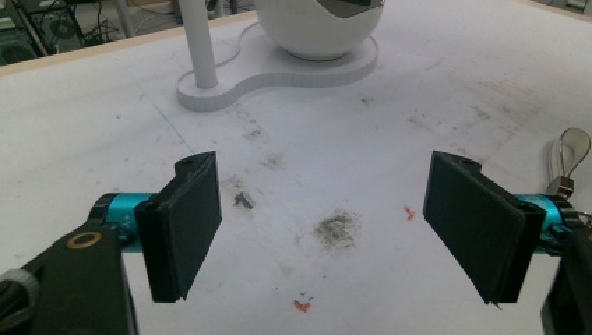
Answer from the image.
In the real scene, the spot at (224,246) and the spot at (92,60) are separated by 11.7 inches, point to point.
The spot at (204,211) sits 3.6 inches from the camera.
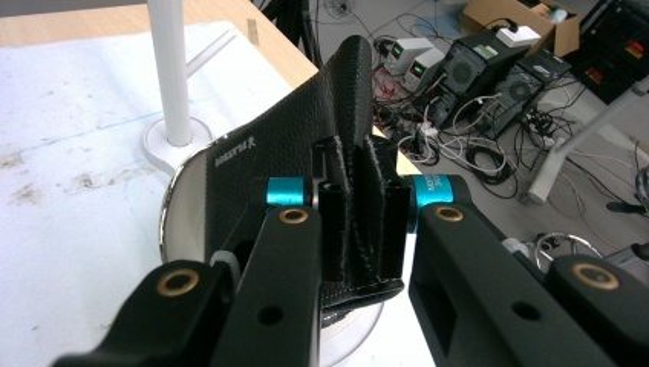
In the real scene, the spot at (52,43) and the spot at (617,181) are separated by 84.2 inches, point to point.
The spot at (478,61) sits 49.3 inches from the camera.
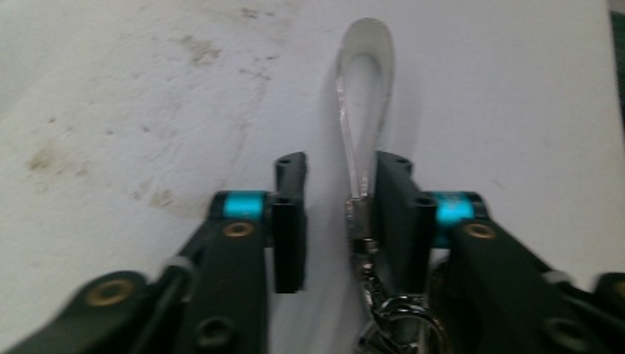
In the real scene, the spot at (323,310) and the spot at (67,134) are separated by 4.8 inches, point to point.
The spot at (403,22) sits 6.0 inches from the camera.
